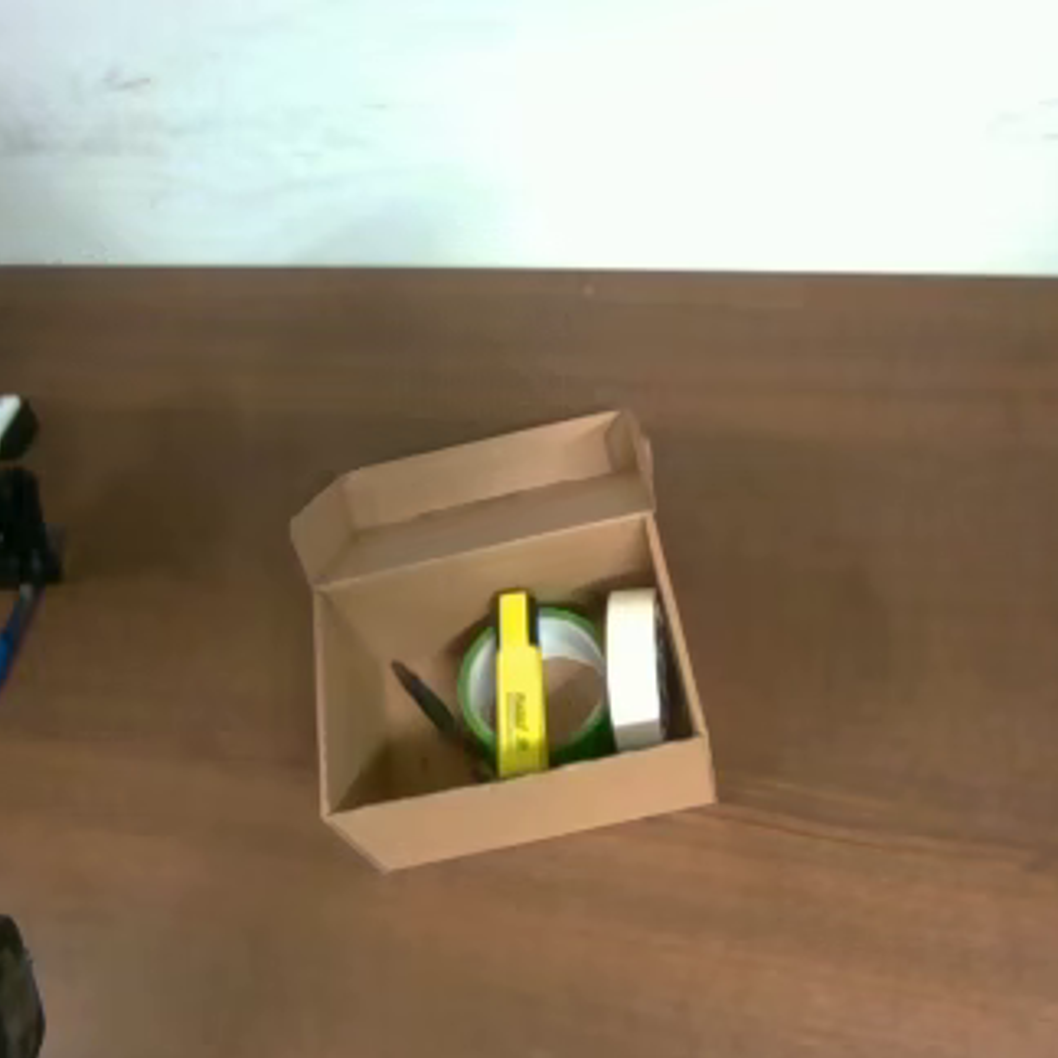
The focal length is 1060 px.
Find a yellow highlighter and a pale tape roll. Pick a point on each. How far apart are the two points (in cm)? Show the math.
Yellow highlighter: at (520, 680), depth ~ 57.1 cm
Pale tape roll: at (628, 609), depth ~ 56.4 cm
Difference across the image ~ 6.9 cm
Depth difference = 57.1 - 56.4 = 0.7 cm
Total distance = sqrt(difference across the image**2 + depth difference**2) = sqrt(6.9**2 + 0.7**2) = 6.9 cm
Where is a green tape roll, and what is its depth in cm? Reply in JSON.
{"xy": [573, 641], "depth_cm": 59.7}
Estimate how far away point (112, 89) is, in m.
0.754
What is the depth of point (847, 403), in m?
0.714
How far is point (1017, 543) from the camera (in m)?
0.640
